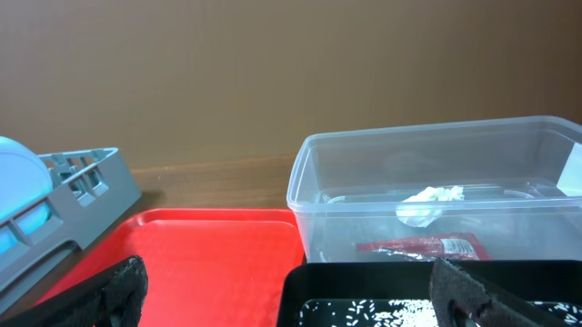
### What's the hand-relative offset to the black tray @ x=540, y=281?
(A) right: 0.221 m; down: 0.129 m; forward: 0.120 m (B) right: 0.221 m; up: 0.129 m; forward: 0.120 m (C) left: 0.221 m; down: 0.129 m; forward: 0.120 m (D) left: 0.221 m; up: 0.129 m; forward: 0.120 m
A

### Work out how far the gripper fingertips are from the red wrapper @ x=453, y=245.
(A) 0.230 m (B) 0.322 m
A

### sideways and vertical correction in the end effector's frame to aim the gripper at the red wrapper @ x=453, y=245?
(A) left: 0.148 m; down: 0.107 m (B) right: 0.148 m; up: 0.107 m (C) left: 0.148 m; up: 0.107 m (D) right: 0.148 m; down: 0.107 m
D

